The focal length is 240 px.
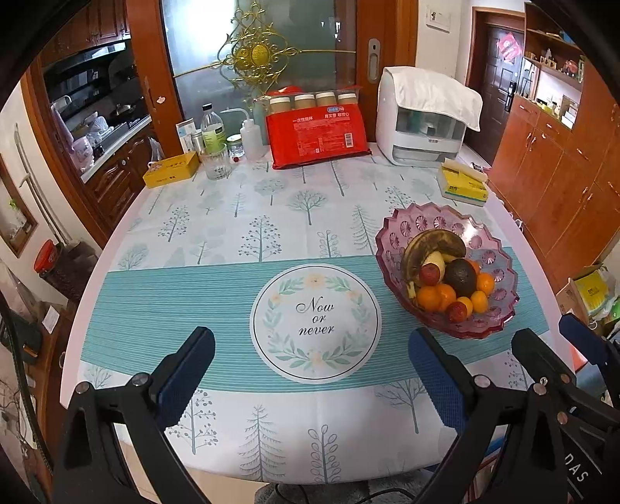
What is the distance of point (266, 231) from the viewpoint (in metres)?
0.481

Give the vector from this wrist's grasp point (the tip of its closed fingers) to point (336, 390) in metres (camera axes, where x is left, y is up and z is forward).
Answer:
(-0.039, -0.140, 0.161)

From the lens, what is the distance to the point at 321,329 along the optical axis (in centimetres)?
35.0

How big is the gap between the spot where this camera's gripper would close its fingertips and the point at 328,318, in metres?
0.238

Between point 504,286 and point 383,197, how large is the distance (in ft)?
1.124

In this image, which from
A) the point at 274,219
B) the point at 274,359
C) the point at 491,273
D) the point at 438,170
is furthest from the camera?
the point at 438,170

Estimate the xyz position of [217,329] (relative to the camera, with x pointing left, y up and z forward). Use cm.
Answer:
(14.6, -10.7, 35.2)

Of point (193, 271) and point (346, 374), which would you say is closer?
point (346, 374)

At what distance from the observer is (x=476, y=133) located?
2267mm

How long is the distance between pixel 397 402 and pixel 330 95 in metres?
0.720

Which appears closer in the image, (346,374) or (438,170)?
(346,374)

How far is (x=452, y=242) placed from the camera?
317 mm

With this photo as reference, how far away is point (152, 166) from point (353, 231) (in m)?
0.709

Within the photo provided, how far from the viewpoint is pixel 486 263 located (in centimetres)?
36.4

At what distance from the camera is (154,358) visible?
12.44 inches

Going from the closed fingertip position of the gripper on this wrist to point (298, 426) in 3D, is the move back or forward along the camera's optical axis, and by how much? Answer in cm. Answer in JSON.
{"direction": "forward", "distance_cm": 13.1}

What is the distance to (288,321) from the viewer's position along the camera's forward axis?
1.182ft

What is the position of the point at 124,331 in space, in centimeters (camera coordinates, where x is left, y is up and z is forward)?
(35.2, -13.1, 34.3)

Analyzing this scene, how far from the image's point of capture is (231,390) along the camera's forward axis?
29.3cm

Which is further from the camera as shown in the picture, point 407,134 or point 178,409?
point 407,134

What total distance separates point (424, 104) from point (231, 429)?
76.7cm

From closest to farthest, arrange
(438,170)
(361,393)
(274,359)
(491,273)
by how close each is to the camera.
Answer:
(361,393)
(274,359)
(491,273)
(438,170)

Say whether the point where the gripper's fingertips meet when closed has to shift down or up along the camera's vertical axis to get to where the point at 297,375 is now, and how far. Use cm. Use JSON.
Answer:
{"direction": "down", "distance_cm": 12.3}

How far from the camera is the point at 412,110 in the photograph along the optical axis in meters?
0.494

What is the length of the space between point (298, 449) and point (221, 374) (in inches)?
6.13

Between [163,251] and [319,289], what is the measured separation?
357mm

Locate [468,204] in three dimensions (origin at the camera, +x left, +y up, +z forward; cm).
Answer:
(-43.2, 15.6, 52.5)
